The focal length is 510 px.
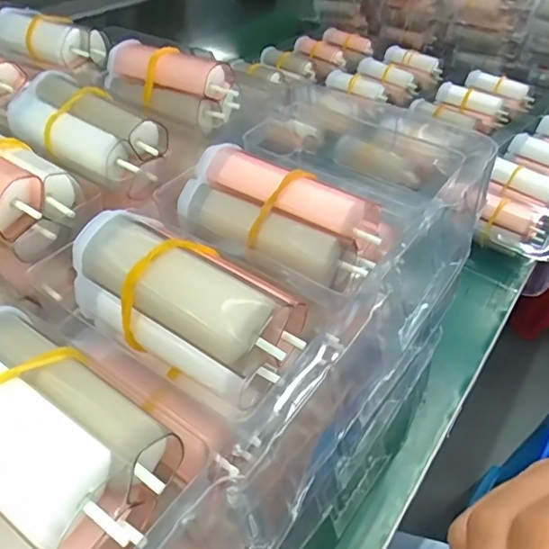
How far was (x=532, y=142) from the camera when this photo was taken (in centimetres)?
41.8

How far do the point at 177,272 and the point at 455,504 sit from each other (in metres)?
1.00

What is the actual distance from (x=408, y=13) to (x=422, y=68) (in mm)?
98

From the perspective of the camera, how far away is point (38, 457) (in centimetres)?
10.8

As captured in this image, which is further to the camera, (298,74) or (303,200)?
(298,74)

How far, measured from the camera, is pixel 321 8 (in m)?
0.67

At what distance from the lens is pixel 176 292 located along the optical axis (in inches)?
5.51

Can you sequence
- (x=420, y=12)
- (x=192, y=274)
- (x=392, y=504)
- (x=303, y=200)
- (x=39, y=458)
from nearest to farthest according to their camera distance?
(x=39, y=458) → (x=192, y=274) → (x=303, y=200) → (x=392, y=504) → (x=420, y=12)

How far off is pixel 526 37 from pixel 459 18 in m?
0.07

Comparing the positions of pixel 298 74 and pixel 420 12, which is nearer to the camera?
pixel 298 74

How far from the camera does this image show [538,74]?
1.880 ft

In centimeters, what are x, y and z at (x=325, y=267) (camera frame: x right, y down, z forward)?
(1.6, -0.2, 16.1)

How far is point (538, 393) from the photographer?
1.05 m

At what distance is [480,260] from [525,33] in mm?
339

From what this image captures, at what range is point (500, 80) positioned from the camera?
0.50 metres

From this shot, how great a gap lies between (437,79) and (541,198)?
0.24m

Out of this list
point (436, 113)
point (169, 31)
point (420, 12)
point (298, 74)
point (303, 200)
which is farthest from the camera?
point (169, 31)

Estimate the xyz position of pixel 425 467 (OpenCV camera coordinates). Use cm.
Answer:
(7.4, 9.4, 24.7)

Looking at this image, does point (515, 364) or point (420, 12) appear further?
point (515, 364)

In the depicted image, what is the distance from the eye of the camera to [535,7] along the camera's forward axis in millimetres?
520

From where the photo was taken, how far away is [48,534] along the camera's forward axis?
98mm

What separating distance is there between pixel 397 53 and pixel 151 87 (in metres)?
0.40

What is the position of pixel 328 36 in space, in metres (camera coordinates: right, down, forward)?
(0.065, -0.289, 0.614)
